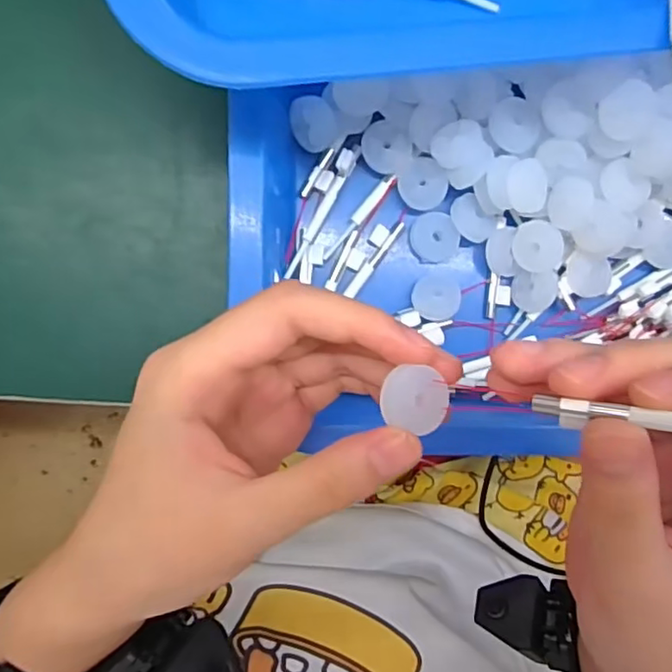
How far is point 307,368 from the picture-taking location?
0.676 feet

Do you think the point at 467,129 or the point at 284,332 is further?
the point at 467,129

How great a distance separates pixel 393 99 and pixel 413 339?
125mm

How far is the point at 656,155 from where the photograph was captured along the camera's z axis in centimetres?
23.8

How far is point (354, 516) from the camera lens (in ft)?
1.54

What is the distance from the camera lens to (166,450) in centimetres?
17.8

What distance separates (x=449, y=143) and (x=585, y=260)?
0.261 ft

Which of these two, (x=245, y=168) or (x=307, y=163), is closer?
(x=245, y=168)

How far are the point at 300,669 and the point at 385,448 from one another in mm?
282

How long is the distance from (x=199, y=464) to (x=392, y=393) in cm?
5.9

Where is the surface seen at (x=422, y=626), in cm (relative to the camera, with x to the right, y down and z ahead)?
(6.0, 20.0, 40.0)

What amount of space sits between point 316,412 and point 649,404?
123 mm

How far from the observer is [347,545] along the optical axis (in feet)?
1.52

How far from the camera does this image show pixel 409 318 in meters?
0.27

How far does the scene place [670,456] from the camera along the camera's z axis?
0.554 feet

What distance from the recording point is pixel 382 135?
0.26 metres

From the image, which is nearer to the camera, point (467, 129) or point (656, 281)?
point (467, 129)

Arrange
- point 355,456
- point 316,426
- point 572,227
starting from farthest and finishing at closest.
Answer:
point 572,227 > point 316,426 > point 355,456

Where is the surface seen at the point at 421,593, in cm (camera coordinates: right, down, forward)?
(6.1, 18.3, 41.3)

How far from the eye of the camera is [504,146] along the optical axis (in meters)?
0.25

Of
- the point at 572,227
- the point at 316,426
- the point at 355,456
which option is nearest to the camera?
the point at 355,456

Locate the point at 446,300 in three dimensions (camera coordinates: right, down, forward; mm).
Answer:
(49, -15, 265)
